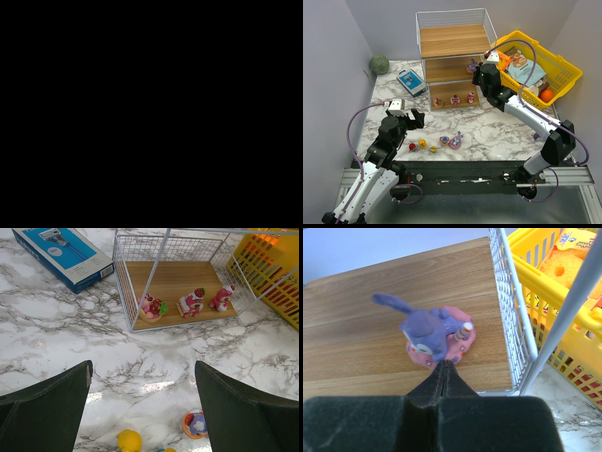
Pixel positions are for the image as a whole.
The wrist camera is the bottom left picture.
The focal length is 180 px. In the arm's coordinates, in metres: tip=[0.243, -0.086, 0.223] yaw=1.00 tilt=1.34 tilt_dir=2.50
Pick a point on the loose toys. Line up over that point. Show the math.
Loose toys: pixel (129, 440)
Where the gripper would land: (117, 401)
Offset right in the picture ≈ 0.017 m
Offset up in the picture ≈ -0.062 m
Picture right, in the arm's axes = (cos(yaw), sin(yaw)) = (cos(1.00), sin(1.00)) = (0.540, 0.841)
Picture up, in the arm's axes = (-sin(yaw), cos(yaw)) = (-0.841, 0.540)
Move = offset right · picture right + offset up · picture up = 0.017 · (0.540, 0.841) + (-0.062) · (-0.841, 0.540) = (0.061, -0.019) m
Target = tip + move = (0.243, -0.086) + (0.061, -0.019) = (0.304, -0.105) m
Distance to move = √(0.061² + (-0.019)²) = 0.064 m
Already lined up (within 0.02 m)? 0.064 ≥ 0.02, so no
